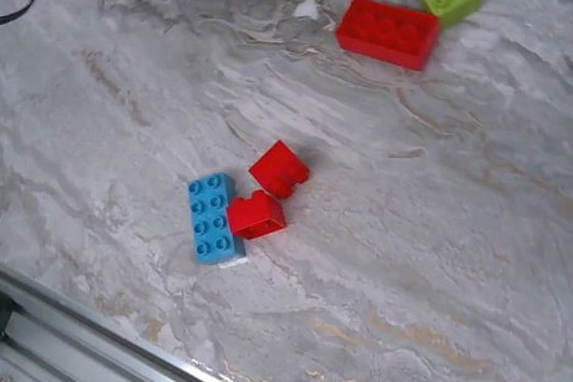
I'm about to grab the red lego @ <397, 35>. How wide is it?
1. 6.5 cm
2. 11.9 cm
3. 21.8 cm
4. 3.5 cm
4.
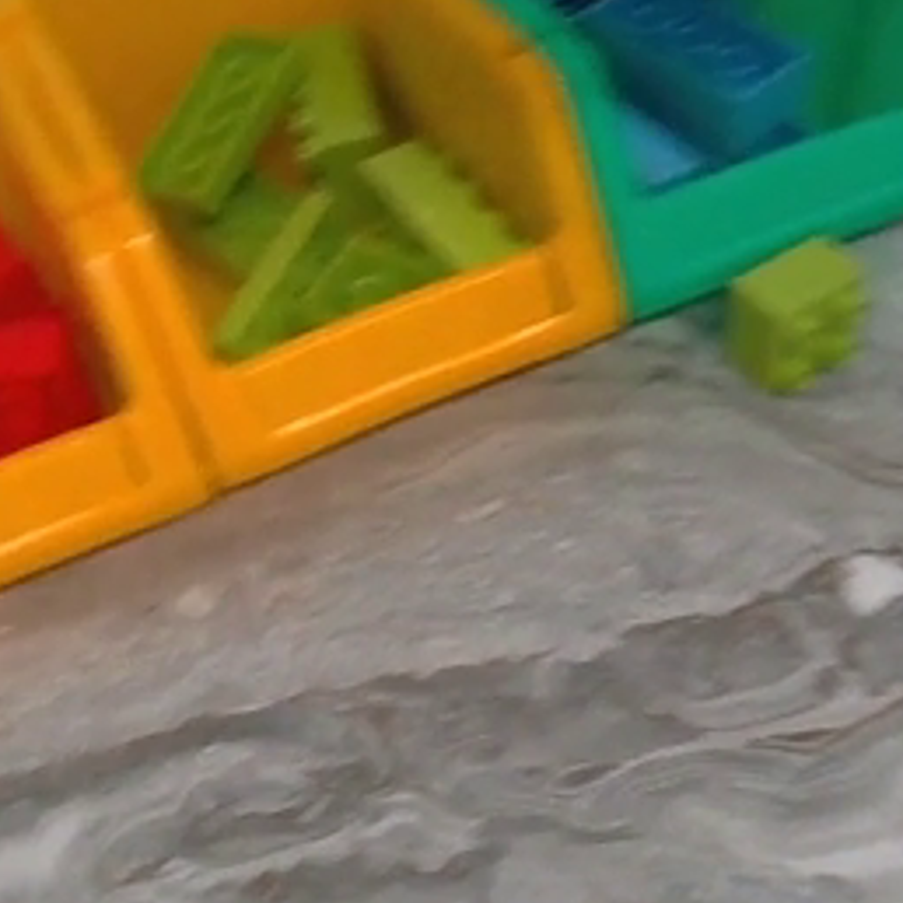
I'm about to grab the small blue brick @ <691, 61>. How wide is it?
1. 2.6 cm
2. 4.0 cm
2.
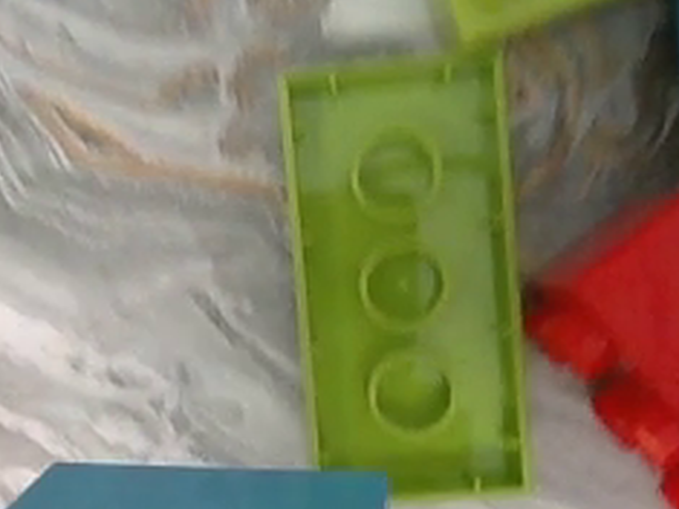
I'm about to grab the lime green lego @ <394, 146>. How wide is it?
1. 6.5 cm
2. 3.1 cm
2.
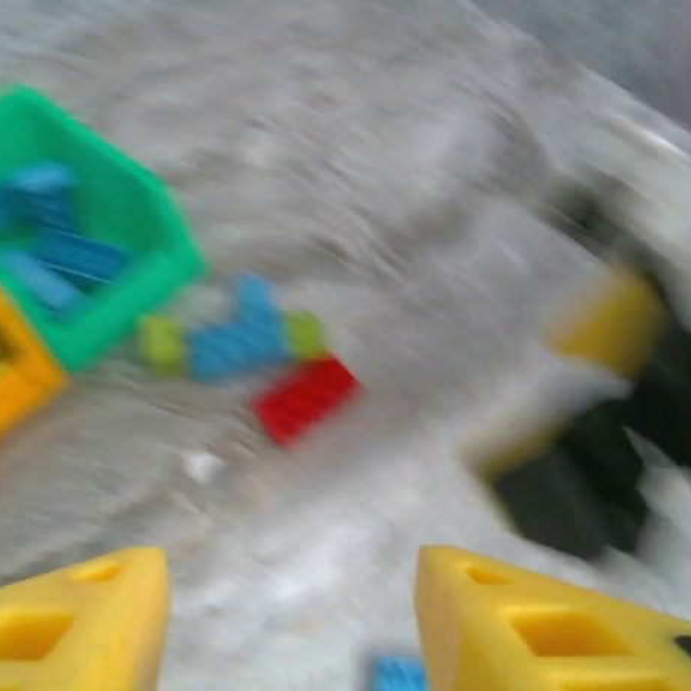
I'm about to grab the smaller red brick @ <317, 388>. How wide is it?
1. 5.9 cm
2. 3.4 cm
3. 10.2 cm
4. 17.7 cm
2.
